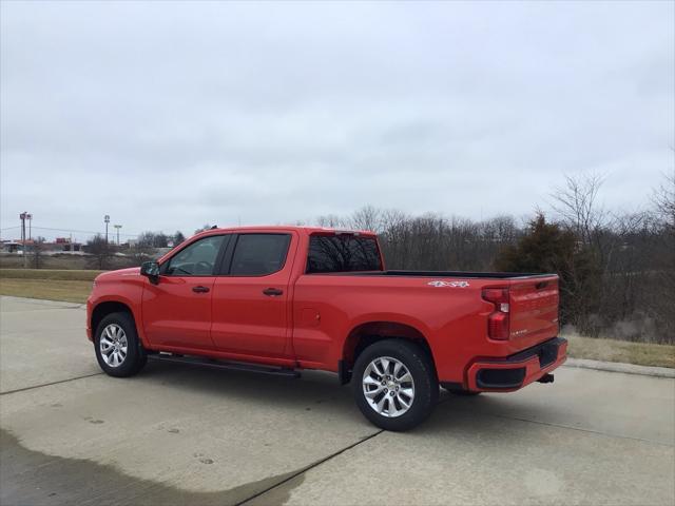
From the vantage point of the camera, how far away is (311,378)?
7277mm

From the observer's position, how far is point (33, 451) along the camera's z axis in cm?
468

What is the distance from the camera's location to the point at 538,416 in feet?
18.6

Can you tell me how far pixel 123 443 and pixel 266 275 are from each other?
2.08 m

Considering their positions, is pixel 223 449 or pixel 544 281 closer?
pixel 223 449

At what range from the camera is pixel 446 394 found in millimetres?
6508

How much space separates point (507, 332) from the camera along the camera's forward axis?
15.4 ft

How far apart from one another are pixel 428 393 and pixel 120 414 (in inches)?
119

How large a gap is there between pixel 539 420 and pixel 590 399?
108 centimetres

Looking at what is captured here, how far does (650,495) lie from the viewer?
12.7 feet

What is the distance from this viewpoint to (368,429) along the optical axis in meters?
5.20

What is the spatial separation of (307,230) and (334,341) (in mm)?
1294

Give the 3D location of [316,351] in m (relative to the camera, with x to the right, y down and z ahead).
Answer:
(-0.20, 0.96, 5.59)

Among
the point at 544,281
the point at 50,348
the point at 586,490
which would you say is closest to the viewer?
the point at 586,490

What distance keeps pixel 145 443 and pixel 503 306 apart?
10.5 ft

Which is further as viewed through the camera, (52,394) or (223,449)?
(52,394)

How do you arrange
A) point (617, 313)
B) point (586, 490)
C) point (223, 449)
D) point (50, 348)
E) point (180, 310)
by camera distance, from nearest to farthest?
point (586, 490) < point (223, 449) < point (180, 310) < point (50, 348) < point (617, 313)

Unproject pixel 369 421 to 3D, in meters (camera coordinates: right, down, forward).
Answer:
(0.30, 1.56, 5.31)

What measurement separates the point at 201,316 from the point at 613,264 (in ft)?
68.1

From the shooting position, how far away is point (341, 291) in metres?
5.44

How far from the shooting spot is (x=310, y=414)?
5668mm

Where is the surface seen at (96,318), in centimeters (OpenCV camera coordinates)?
(-319, 87, 760)

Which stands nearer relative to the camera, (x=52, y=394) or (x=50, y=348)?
(x=52, y=394)
